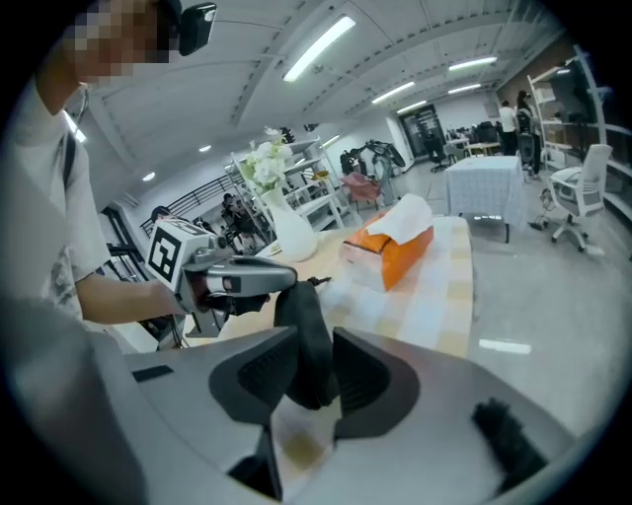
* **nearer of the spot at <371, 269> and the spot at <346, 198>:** The spot at <371, 269>
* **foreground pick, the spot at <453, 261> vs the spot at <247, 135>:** The spot at <453, 261>
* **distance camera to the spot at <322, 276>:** 30 cm
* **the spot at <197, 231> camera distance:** 17 cm
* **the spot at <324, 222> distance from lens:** 295 cm
